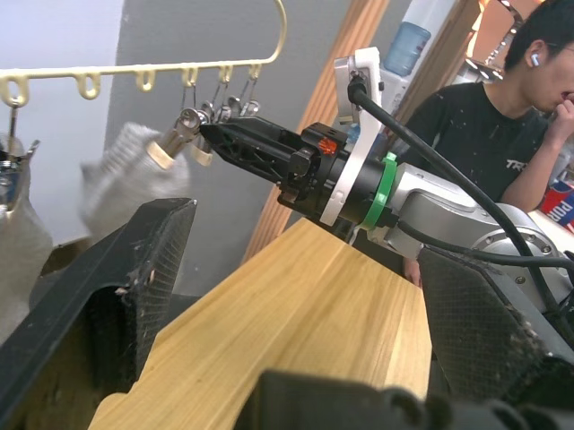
Prompt: Distance from camera: which is greater, the seated person located at column 503, row 124 or pixel column 85, row 274? Use a full sentence.
Response: Of the seated person located at column 503, row 124 and pixel column 85, row 274, the one sitting further away is the seated person located at column 503, row 124.

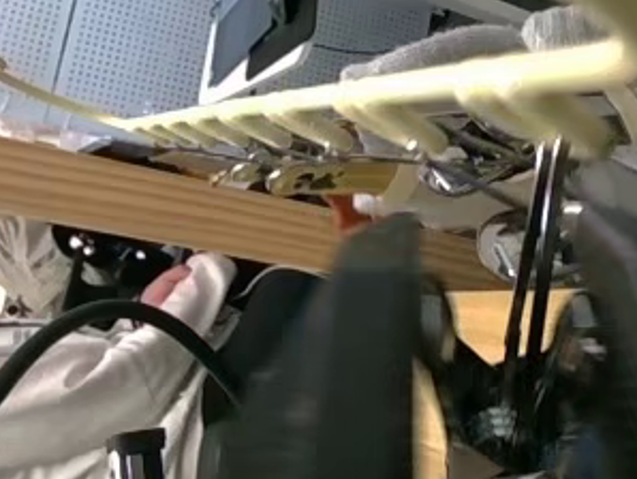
Prompt: Distance from camera: which is greater, pixel column 413, row 458 or the metal clip located at column 520, row 437? Use a full sentence.
Response: Of pixel column 413, row 458 and the metal clip located at column 520, row 437, the one sitting further away is the metal clip located at column 520, row 437.

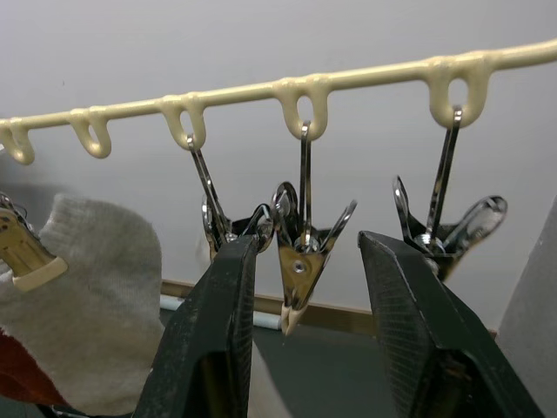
Prompt: Distance from camera: which is greater, pixel column 86, row 398 or pixel column 408, row 300? Use a full sentence.
Response: Of pixel column 86, row 398 and pixel column 408, row 300, the one sitting further away is pixel column 86, row 398.

